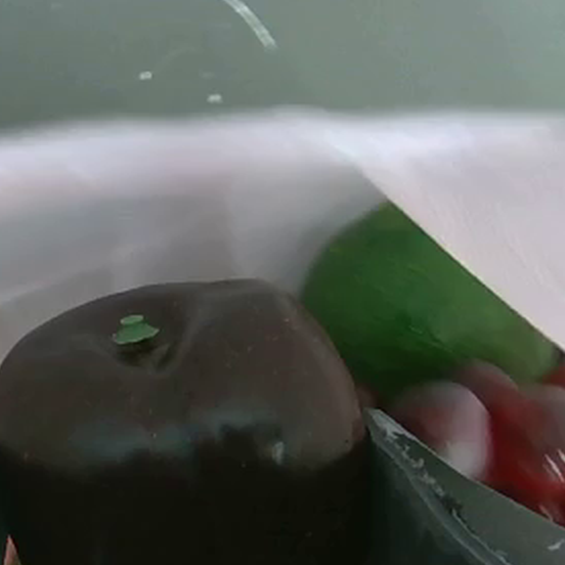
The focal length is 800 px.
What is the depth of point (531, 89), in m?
0.263
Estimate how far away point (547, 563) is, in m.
0.078
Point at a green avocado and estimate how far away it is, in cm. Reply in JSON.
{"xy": [400, 301], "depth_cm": 18.0}
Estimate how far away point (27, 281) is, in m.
0.222
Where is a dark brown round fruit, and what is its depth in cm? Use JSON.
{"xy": [175, 459], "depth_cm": 10.9}
